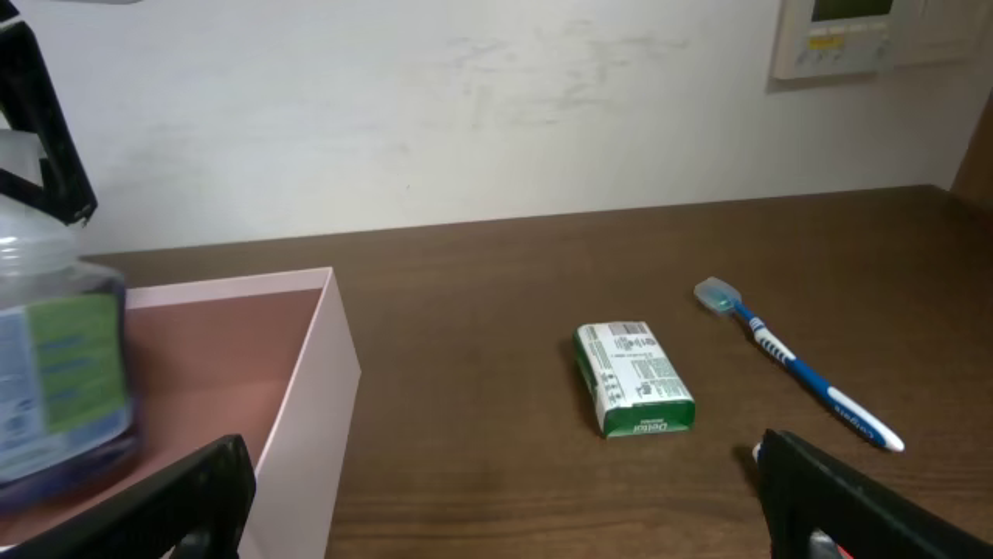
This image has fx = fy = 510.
sideways offset the toothbrush seen at <719, 295> vs gripper
Reply in plain English. Answer: Taken left-right from the claw, the toothbrush seen at <719, 295> is located 7.4 in to the right.
Report fingertip-to-bottle seen at <70, 437> range. Reply in plain English. Answer: The bottle seen at <70, 437> lies roughly 10.3 in from the fingertips.
How far is the toothbrush seen at <719, 295> beyond where the jaws currently end, along the gripper axis? Reply in plain English. Answer: For the fingertips to be even with the toothbrush seen at <719, 295>, the arm must advance 12.1 in.
